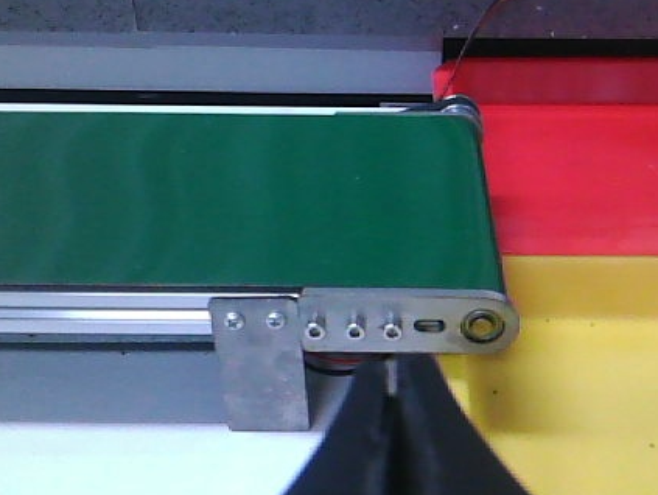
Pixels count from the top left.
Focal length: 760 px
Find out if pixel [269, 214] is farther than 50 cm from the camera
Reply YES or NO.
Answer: NO
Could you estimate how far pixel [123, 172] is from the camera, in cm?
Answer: About 37 cm from the camera.
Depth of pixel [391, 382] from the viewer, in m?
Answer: Looks like 0.10 m.
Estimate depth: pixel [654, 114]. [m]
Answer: It's roughly 0.55 m from the lens.
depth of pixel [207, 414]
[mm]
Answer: The depth is 336 mm.
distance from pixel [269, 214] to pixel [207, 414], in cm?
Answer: Just about 9 cm.
